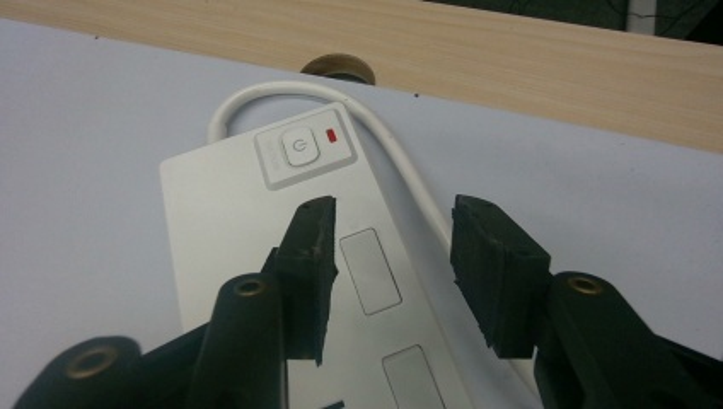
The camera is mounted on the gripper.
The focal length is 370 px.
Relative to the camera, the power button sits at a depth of 15.5 cm.
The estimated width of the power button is 1.3 cm.
